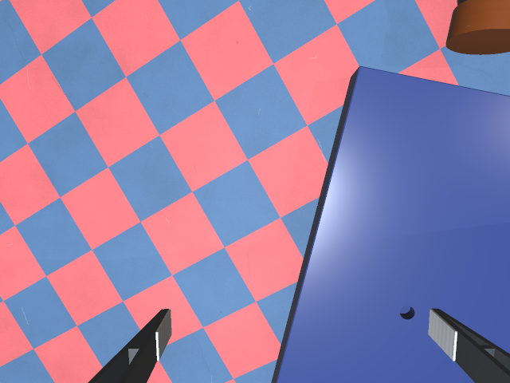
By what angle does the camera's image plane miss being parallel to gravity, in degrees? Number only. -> 80
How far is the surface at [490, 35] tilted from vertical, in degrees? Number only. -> 0
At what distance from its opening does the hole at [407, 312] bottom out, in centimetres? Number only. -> 0.5
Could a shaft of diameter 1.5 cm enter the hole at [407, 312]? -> no
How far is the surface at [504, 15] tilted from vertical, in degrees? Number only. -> 77
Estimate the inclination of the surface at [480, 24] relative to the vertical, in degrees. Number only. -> 50
